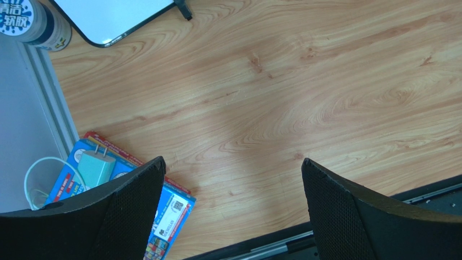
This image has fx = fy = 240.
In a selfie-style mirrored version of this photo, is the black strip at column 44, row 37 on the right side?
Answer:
Yes
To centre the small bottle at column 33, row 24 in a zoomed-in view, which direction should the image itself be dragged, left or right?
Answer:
Right
